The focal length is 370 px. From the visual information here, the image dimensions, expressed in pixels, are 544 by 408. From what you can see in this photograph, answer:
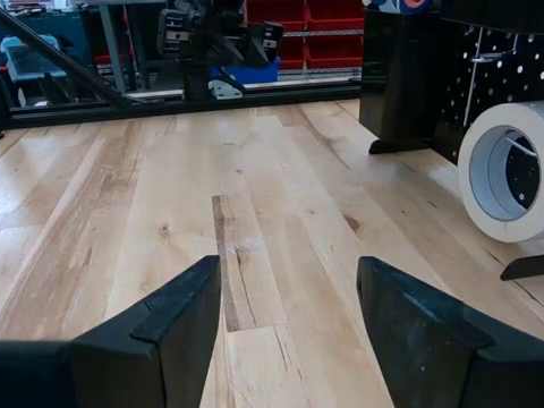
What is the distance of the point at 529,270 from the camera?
0.300 meters

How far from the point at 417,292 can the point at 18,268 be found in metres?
0.352

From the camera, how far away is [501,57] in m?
0.346

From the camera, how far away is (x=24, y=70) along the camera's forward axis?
2273 millimetres

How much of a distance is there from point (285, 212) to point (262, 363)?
0.181 meters

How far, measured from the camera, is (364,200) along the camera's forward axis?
1.340 feet

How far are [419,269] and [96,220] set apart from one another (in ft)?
1.051

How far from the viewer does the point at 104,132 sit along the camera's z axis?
613 millimetres

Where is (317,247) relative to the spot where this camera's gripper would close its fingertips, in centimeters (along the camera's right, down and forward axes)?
(3.6, 2.1, 22.9)

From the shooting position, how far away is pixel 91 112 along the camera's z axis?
2.166 feet

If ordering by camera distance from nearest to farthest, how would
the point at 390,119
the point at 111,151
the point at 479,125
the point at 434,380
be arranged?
the point at 434,380
the point at 479,125
the point at 390,119
the point at 111,151

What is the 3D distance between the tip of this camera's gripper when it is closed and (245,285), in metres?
0.195

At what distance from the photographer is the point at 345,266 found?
0.315 m

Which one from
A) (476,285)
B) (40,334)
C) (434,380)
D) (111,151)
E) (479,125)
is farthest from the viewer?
(111,151)

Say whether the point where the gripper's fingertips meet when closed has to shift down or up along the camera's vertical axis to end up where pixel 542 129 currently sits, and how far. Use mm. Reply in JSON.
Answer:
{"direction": "up", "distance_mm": 73}

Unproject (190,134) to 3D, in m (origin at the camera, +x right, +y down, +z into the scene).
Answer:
(-0.133, -0.114, 0.592)

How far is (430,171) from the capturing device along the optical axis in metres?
0.465

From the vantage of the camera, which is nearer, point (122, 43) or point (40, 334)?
point (40, 334)

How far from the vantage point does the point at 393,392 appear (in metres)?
0.086

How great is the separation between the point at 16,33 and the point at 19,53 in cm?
211.8

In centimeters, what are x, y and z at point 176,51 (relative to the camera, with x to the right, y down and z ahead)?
(-13.4, -21.3, 50.6)

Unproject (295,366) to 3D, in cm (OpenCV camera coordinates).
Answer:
(1.5, 10.4, 23.4)

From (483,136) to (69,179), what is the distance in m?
0.473

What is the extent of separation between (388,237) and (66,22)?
8.496 ft

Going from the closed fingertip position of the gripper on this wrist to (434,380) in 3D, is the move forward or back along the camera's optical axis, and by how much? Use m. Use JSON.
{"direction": "back", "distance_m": 0.040}

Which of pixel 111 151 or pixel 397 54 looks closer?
pixel 397 54

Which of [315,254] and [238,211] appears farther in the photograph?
[238,211]
